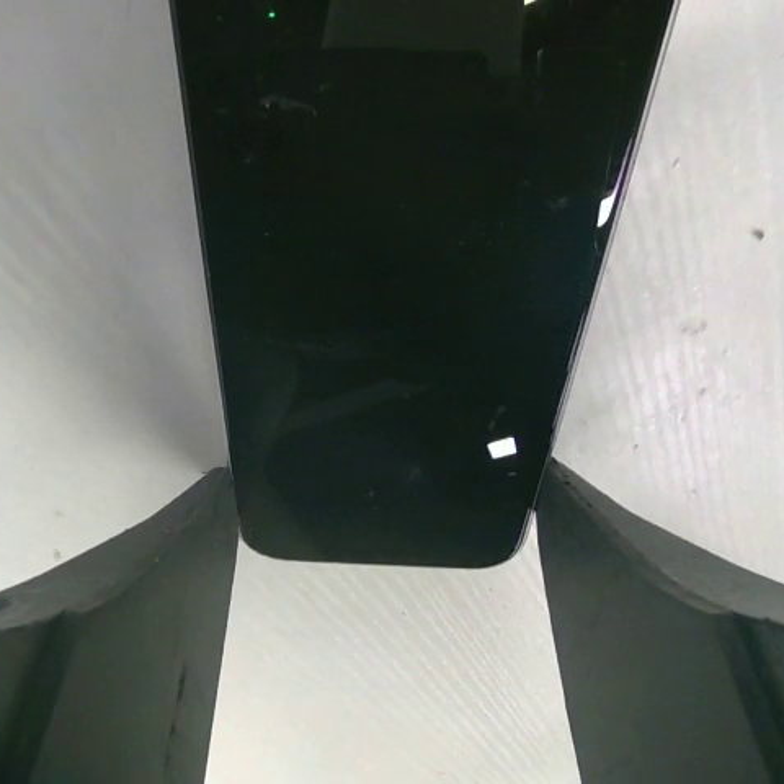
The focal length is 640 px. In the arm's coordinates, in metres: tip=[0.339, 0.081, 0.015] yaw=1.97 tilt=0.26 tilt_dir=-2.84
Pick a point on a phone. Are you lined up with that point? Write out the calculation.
Phone: at (414, 162)
Spot straight below the gripper: (389, 475)
Gap right in the image ≈ 0.005 m
Gap up in the image ≈ 0.074 m
Image right, in the arm's axes = (cos(yaw), sin(yaw)) = (cos(1.97), sin(1.97)) = (-0.389, 0.921)
Image up, in the arm's axes = (-sin(yaw), cos(yaw)) = (-0.921, -0.389)
Move = gap right × image right + gap up × image up = 0.005 × (-0.389, 0.921) + 0.074 × (-0.921, -0.389) = (-0.070, -0.024) m
Target = tip + move = (0.339, 0.081) + (-0.070, -0.024) = (0.269, 0.057) m
Distance to move = √((-0.070)² + (-0.024)²) = 0.074 m
Lined up (within 0.02 m)? 0.074 ≥ 0.02, so no
